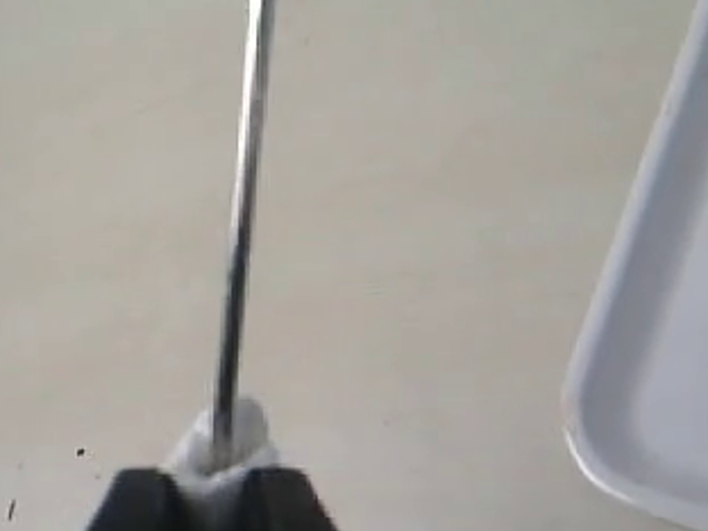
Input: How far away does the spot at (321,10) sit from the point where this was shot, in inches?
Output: 20.0 inches.
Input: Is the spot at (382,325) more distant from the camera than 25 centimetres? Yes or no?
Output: Yes.
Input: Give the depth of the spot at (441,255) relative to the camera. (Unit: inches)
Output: 16.1 inches.
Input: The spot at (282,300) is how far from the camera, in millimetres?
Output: 443 millimetres.
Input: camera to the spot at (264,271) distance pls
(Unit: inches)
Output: 17.9 inches.
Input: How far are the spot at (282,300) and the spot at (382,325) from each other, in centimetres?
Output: 5.1 centimetres.
